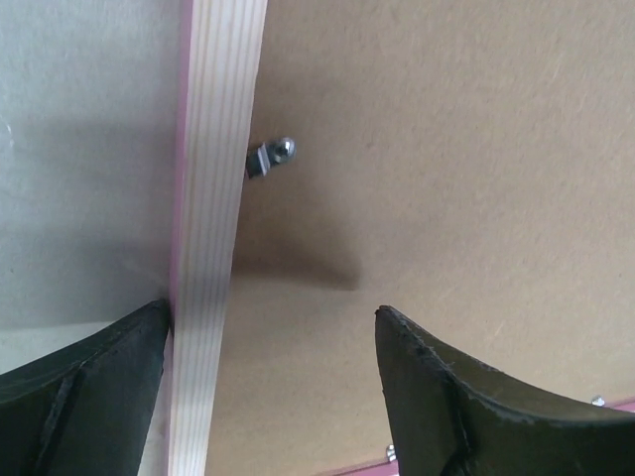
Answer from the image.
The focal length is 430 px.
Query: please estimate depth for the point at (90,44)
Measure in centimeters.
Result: 9.8 cm
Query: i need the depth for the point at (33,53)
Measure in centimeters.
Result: 9.4 cm
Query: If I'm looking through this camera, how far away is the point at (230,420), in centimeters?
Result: 19.4 cm
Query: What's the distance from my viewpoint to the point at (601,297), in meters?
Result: 0.243 m
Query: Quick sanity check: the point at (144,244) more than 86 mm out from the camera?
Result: yes
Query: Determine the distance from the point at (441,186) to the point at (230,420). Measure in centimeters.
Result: 13.8 cm
